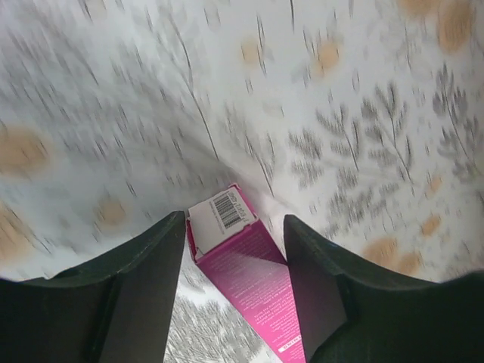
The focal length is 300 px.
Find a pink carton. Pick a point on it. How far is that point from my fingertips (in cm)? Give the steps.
Where the fingertips would meet: at (233, 220), depth ≈ 14.9 cm
Pink carton: at (234, 249), depth ≈ 12.5 cm
Ahead = object depth - fingertip depth = 12.5 - 14.9 = -2.4 cm
Right of the fingertips ≈ 0.1 cm
Down from the fingertips ≈ 1.0 cm
Straight-line distance = sqrt(ahead^2 + right^2 + down^2) = sqrt((-2.4)^2 + 0.1^2 + 1.0^2) = 2.6 cm
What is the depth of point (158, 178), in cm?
14.1
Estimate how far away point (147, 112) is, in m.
0.128
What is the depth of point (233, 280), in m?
0.130
